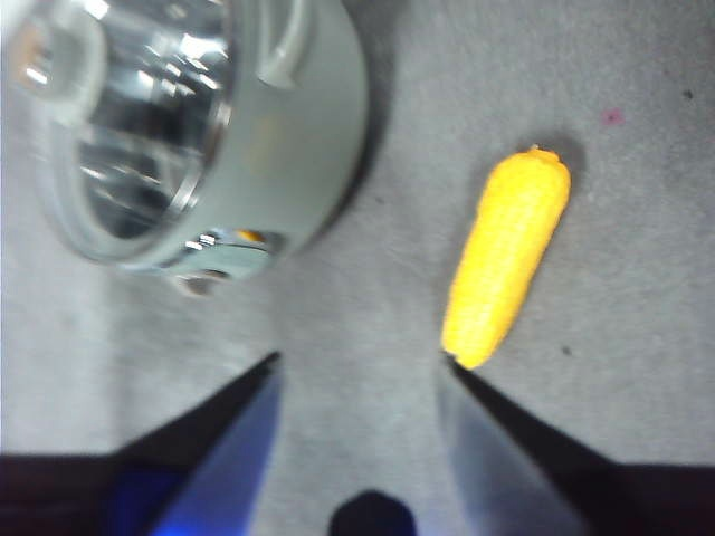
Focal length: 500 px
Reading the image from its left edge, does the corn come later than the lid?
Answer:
yes
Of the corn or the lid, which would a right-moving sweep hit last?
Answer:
the corn
